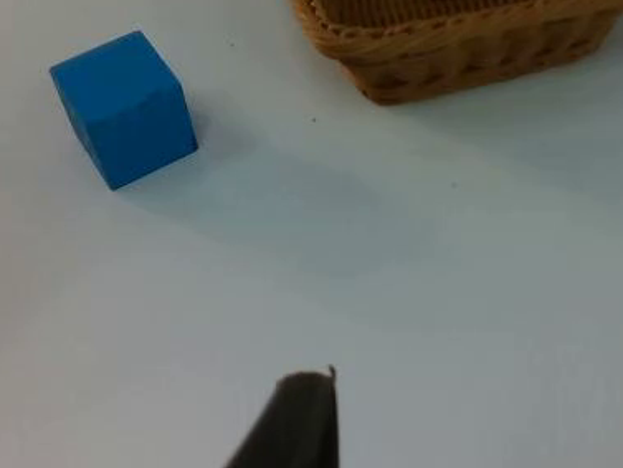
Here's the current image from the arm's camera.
[request] Not the length, the width: how wide is the blue cube, in cm? Roughly is fine. Digits only.
[reply] 5
[request] depth of the blue cube
(Unit: cm) Roughly is fine. Digits only.
[reply] 49
